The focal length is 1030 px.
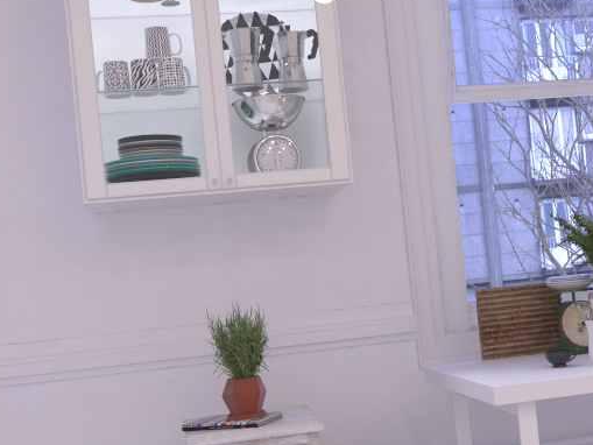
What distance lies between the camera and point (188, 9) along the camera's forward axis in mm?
3233

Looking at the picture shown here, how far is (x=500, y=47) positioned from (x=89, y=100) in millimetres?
1613

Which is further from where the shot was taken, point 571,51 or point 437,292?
point 571,51

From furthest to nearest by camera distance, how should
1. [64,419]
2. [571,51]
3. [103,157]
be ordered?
[571,51], [64,419], [103,157]

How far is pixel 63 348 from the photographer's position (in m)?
3.50

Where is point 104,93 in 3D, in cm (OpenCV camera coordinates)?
(-57, -38, 319)

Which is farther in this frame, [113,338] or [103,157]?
[113,338]

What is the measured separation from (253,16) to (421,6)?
80 centimetres

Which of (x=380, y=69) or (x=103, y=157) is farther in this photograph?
(x=380, y=69)

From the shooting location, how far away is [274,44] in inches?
128

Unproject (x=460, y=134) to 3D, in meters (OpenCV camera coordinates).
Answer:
(1.15, -0.62, 7.20)

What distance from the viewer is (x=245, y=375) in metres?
3.09

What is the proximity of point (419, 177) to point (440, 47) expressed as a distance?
1.63 feet

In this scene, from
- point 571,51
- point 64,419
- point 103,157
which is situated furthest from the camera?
point 571,51

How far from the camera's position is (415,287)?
3.66 meters

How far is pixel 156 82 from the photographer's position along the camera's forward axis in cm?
321

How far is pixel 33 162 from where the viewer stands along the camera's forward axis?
139 inches

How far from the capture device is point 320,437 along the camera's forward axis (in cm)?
360

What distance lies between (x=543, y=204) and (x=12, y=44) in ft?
15.1

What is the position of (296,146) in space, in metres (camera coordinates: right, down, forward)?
(0.00, -0.24, 3.25)

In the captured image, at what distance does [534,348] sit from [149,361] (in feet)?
4.23

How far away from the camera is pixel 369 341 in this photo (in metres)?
3.63

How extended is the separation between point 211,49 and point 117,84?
304mm
